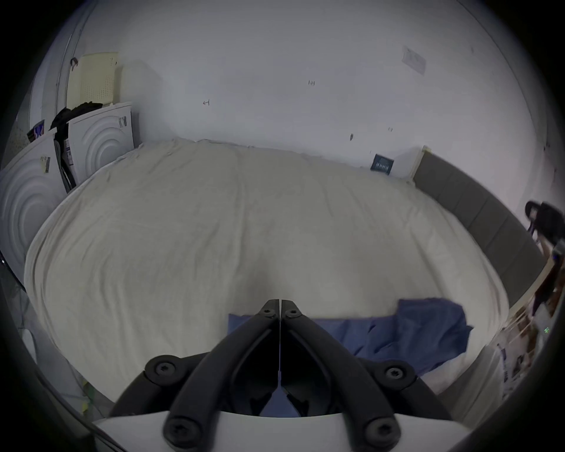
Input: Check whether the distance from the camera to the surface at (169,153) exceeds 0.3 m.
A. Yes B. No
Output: A
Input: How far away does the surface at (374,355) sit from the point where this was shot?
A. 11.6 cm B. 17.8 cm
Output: B
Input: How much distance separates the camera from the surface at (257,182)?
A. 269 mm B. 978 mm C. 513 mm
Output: C
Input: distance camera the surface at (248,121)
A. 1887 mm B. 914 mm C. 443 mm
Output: B
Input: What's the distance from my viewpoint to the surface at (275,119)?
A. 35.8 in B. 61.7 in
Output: A
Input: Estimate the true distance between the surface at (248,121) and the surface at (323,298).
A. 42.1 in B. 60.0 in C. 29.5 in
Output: A
